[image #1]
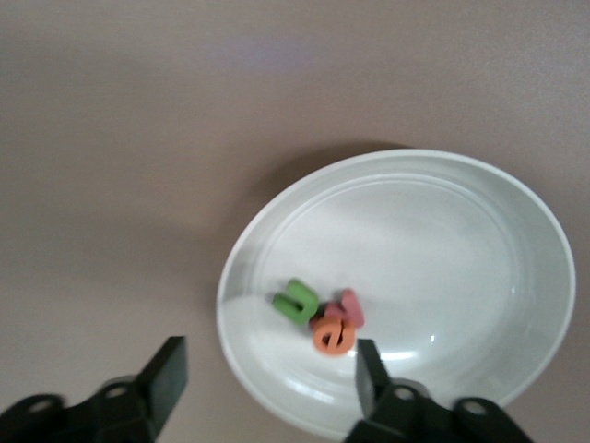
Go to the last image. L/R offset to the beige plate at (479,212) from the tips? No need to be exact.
right 110 mm
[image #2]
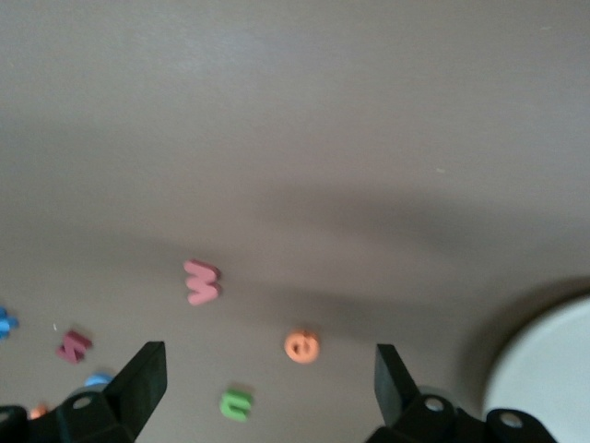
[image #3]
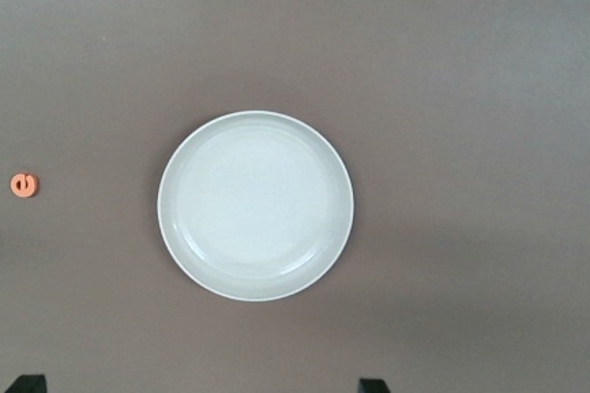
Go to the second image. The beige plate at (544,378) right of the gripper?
yes
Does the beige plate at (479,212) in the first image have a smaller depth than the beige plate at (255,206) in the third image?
yes
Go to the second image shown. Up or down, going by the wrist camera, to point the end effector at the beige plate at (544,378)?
down
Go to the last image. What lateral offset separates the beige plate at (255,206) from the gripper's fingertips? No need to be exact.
right 29 mm
